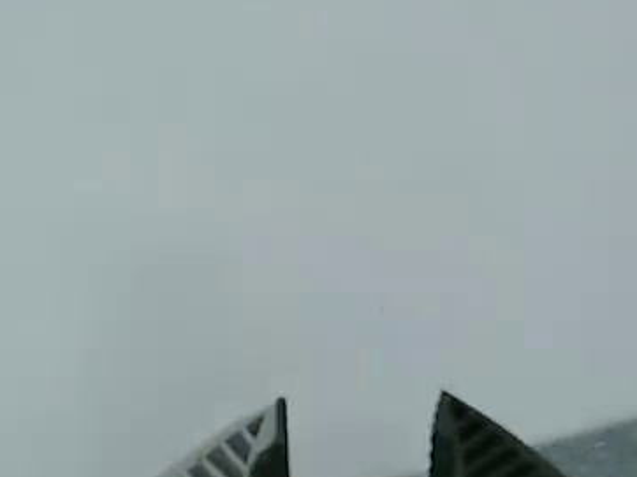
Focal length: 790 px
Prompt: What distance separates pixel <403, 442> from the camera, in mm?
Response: about 470 mm

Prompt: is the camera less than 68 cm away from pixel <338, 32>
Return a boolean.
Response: true

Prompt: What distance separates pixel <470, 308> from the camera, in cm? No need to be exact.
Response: about 44 cm

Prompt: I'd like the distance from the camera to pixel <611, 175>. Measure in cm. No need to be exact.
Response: about 44 cm

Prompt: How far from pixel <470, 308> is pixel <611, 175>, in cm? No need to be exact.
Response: about 11 cm

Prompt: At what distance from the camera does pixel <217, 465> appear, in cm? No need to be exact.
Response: about 11 cm

